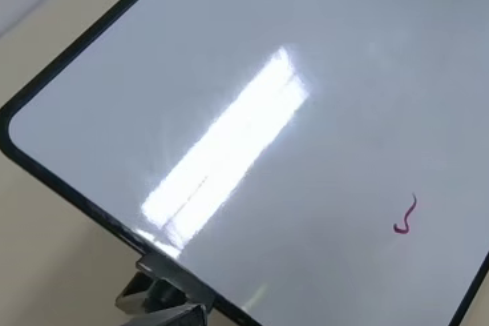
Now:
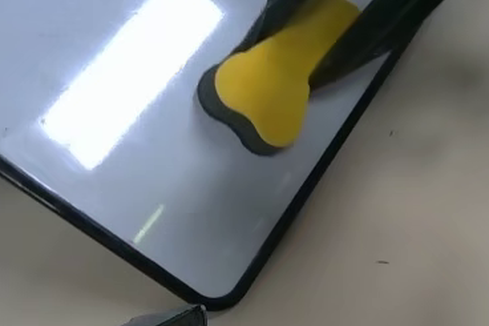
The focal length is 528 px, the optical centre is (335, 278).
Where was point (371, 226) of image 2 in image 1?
out of view
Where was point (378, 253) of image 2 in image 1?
out of view
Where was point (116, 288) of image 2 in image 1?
out of view
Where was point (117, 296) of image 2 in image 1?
out of view
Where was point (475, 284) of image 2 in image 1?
out of view
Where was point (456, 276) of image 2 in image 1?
out of view
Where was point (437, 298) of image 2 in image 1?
out of view
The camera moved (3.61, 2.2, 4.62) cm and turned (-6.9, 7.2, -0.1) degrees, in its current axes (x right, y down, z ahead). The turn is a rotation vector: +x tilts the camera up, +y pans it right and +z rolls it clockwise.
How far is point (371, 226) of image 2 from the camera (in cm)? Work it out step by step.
Match in image 1: out of view, so can't triangulate
Depth: about 19.4 cm
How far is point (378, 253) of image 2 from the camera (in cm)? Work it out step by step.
Match in image 1: out of view, so can't triangulate
Depth: about 18.9 cm
